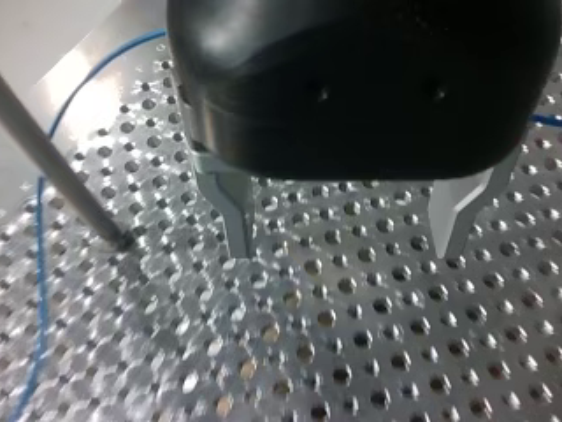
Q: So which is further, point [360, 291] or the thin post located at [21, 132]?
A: Point [360, 291] is farther.
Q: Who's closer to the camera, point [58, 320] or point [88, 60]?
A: Point [58, 320] sits closer.
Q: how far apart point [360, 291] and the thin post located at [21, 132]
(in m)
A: Looks like 0.163 m.
